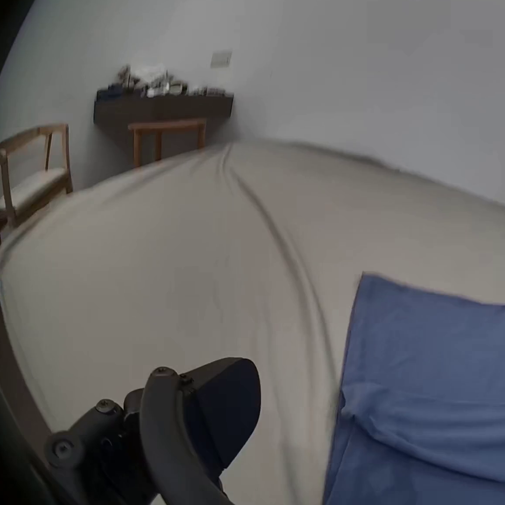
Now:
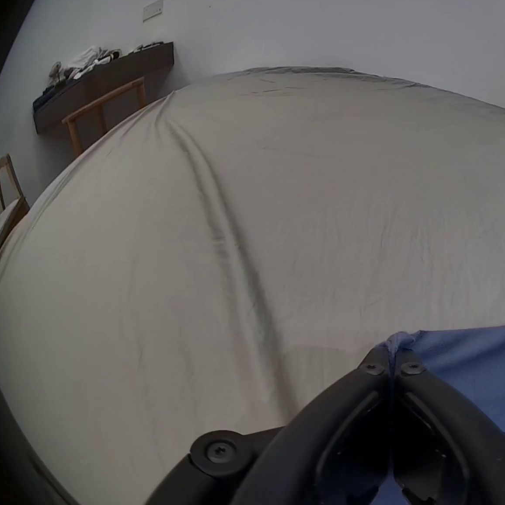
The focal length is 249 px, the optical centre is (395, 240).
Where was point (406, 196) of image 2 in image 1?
[410, 265]
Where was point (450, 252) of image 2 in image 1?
[433, 299]
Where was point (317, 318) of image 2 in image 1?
[352, 316]
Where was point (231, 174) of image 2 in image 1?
[296, 230]
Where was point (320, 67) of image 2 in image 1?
[355, 153]
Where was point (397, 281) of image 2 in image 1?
[398, 308]
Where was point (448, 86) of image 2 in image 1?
[458, 183]
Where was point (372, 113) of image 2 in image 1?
[393, 203]
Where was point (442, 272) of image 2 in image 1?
[426, 308]
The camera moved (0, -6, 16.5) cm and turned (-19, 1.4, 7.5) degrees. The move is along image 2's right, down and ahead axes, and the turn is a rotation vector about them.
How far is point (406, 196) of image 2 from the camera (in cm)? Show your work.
In image 1: (410, 265)
Lens distortion: small
Corrected for the turn = (410, 265) rotated by (19, -1.4, -7.5) degrees = (402, 180)
Disparity in y = 180 - 196 = -16 px
Pixels from centre = 180 - 240 = -60 px
Depth = (focal length · move down - pixels from centre · move ahead) / disparity = (249 · (-6) - (-60) · 16.5) / (-16) = (-1494 - (-990)) / (-16) = -504 / (-16) = 31.5 cm
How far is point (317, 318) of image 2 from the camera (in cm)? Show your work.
In image 1: (352, 316)
Lens distortion: too large to triangulate
Depth ≈ 17.9 cm
